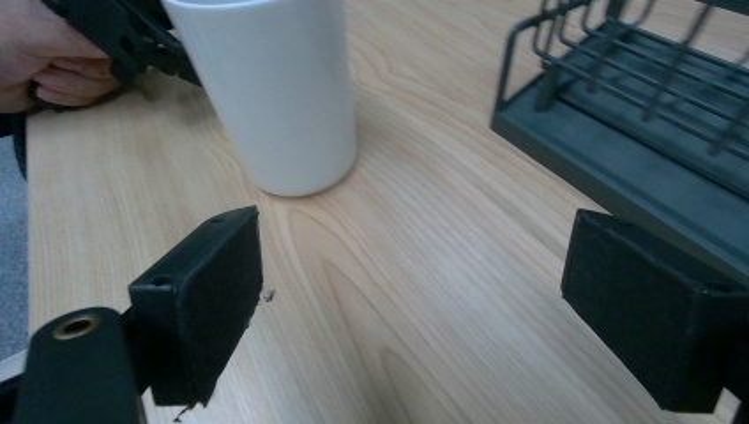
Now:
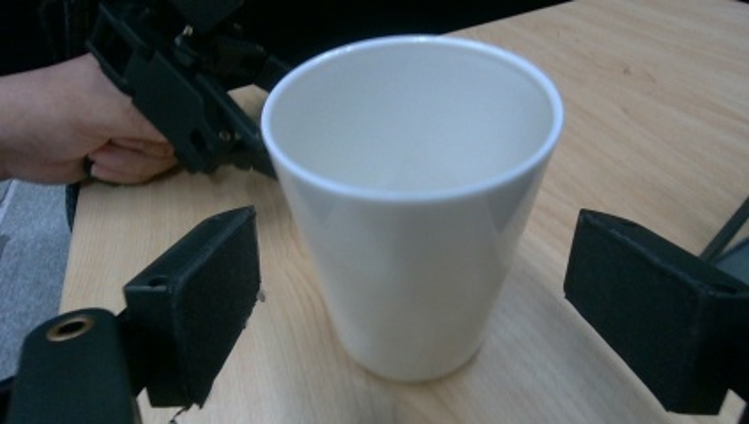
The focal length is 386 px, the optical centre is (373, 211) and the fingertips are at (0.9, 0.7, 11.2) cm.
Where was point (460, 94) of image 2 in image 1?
out of view
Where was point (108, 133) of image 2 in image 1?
[49, 53]
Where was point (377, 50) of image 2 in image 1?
out of view
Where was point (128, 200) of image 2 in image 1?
[73, 121]
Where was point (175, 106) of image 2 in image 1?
[104, 21]
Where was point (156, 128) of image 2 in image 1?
[90, 41]
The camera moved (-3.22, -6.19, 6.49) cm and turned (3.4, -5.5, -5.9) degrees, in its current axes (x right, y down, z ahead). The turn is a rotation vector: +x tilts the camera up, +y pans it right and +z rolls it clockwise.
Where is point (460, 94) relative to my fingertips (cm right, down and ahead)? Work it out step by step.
Same point in image 1: out of view, so can't triangulate
Estimated depth ≈ 12.2 cm
Right of the camera = (x - centre x) · depth / focal length = (460 - 373) · 12.2 / 386 = 2.7 cm
Down from the camera = (y - centre y) · depth / focal length = (94 - 211) · 12.2 / 386 = -3.7 cm
Offset = (right, down, depth) - fingertips = (2.7, -3.7, 12.2) - (0.9, 0.7, 11.2) = (1.8, -4.4, 1.0) cm
If I closed now, would that point be between the fingertips? no
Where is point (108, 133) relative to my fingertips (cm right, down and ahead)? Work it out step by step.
Same point in image 1: (49, 53)
Lens distortion: small
With the camera's turn undone = (49, 53) rotated by (-3.4, 5.5, 5.9) degrees = (129, 61)
Disparity in y = 61 - 133 = -72 px
Pixels from centre = 61 - 211 = -150 px
Depth = (focal length · move down - pixels from centre · move ahead) / disparity = (386 · (-6.19) - (-150) · 6.49) / (-72) = (-2389.34 - (-973.5)) / (-72) = -1415.84 / (-72) = 19.7 cm
Right of the camera ≈ -13.7 cm
Down from the camera ≈ -4.0 cm
Offset = (right, down, depth) - fingertips = (-13.7, -4.0, 19.7) - (0.9, 0.7, 11.2) = (-14.6, -4.7, 8.5) cm
If I closed now, would that point be between the fingertips? no
